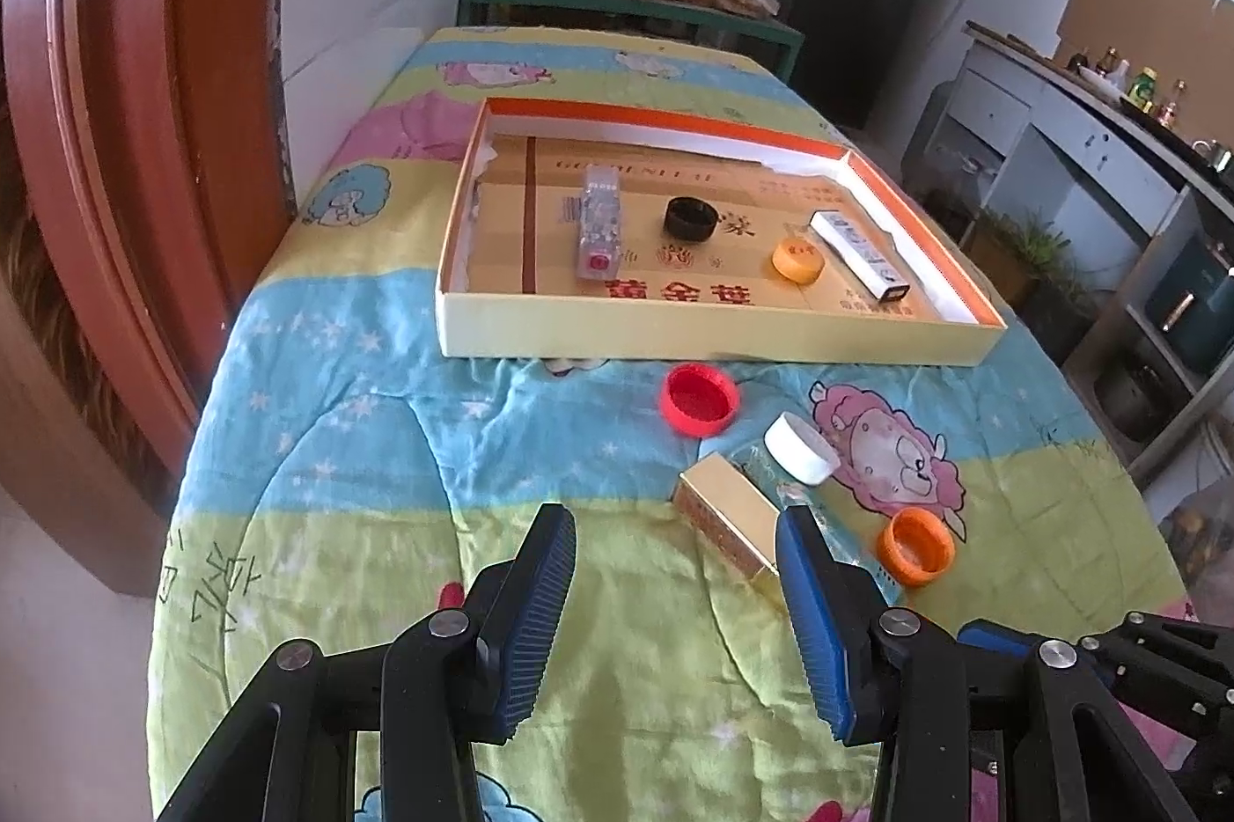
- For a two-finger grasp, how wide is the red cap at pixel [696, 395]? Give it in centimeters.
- 3 centimeters.
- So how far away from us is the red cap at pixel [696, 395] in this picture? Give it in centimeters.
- 23 centimeters.
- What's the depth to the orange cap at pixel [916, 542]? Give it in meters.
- 0.20 meters.
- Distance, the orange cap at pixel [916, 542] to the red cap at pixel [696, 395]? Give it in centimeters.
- 11 centimeters.
